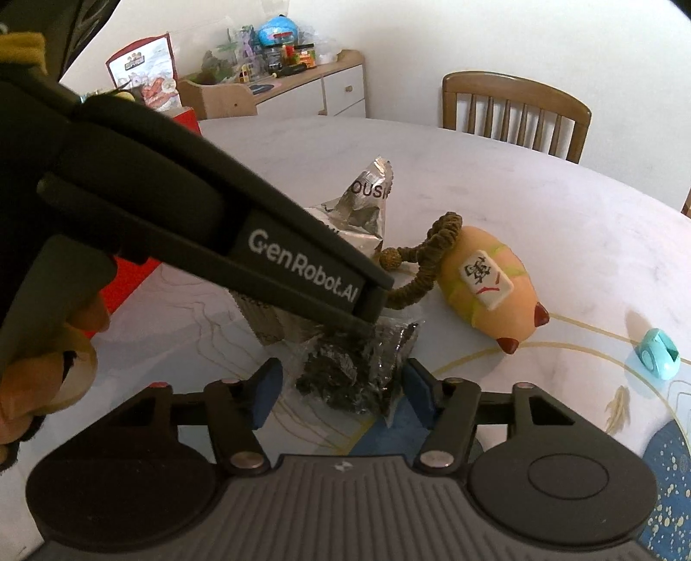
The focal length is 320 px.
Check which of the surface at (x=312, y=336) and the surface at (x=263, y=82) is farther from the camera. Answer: surface at (x=263, y=82)
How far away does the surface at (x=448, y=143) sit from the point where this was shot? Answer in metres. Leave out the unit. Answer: 0.373
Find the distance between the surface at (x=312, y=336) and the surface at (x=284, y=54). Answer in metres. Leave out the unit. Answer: 0.959
